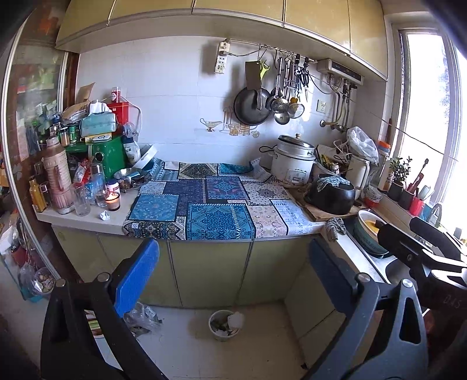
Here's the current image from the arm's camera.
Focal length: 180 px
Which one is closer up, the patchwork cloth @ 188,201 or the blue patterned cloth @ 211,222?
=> Looks like the blue patterned cloth.
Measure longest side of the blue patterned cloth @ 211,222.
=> Looks like 246 mm.
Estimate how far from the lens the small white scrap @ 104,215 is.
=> 546 mm, roughly.
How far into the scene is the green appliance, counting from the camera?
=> It's about 676 mm away.
